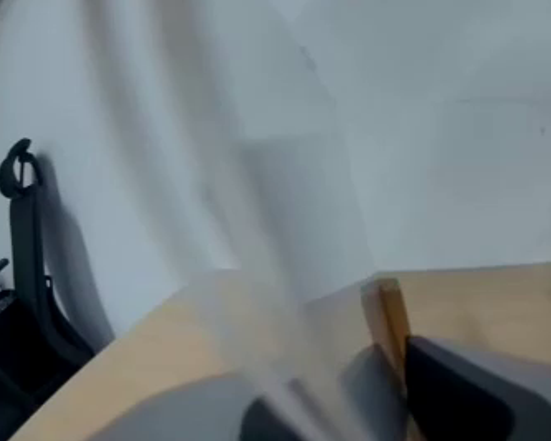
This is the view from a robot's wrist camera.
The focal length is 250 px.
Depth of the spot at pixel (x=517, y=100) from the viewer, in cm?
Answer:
~23 cm
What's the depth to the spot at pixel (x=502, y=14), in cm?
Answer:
~21 cm
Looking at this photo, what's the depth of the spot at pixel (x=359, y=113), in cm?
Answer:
~35 cm
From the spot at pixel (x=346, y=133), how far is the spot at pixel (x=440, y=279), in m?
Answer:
~0.28 m
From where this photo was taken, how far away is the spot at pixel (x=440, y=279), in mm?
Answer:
~331 mm
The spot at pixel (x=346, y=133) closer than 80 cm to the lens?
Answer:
yes
